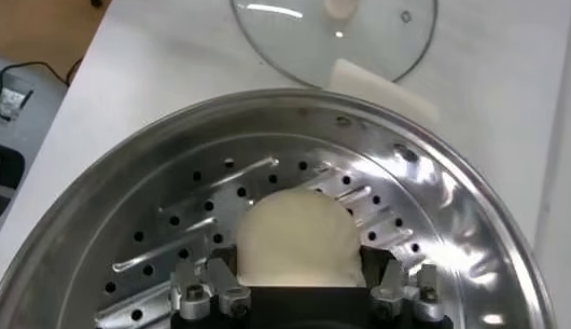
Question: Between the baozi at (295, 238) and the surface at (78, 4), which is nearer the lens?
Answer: The nearer one is the baozi at (295, 238).

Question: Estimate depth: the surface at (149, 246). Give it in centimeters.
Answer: The depth is 23.1 centimeters.

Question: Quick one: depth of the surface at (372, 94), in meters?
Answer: Depth: 0.442 meters.

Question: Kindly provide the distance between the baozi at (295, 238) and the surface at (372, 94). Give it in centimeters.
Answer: ~28.1 centimeters

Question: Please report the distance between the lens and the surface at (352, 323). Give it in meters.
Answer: The camera is 0.143 meters from the surface at (352, 323).

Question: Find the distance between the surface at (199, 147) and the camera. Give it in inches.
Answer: The depth is 9.3 inches.

